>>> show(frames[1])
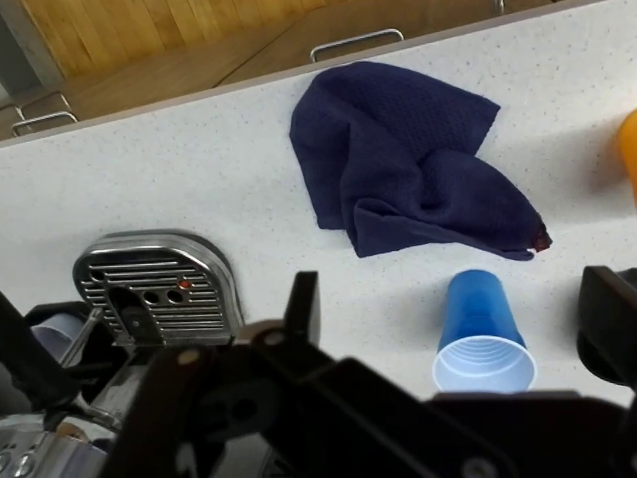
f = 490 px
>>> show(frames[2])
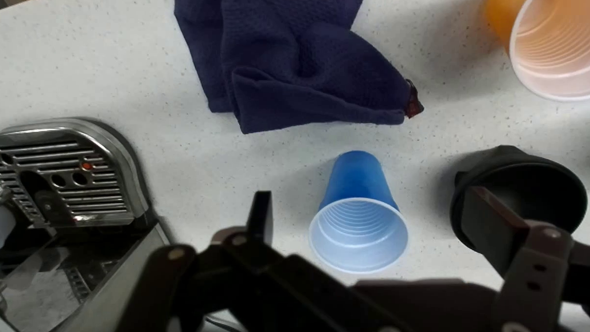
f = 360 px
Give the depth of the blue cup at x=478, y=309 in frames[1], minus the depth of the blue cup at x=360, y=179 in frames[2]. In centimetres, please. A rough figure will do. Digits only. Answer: 11
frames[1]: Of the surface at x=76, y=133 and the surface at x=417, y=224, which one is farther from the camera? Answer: surface at x=76, y=133
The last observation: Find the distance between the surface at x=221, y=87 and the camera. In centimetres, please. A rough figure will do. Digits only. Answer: 39
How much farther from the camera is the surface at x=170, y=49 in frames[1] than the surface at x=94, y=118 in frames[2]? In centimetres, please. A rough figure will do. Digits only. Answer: 71
